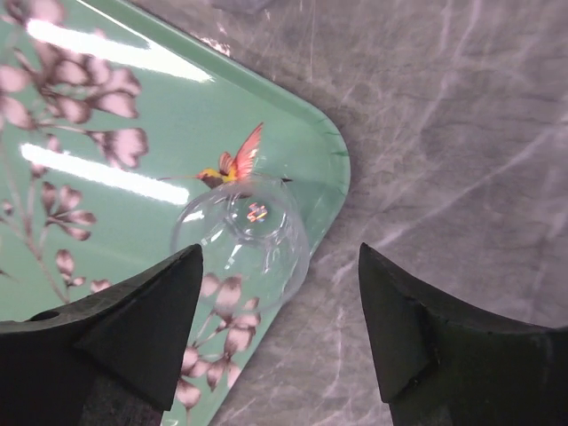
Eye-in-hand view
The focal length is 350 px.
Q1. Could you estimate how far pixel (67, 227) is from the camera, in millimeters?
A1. 239 millimeters

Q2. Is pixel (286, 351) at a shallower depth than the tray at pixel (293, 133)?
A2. no

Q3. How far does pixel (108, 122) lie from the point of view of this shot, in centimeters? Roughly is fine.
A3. 22 centimeters

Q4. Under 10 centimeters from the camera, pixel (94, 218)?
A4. no

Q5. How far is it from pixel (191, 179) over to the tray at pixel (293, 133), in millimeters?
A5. 72 millimeters

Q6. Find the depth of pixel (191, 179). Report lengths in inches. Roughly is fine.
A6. 9 inches

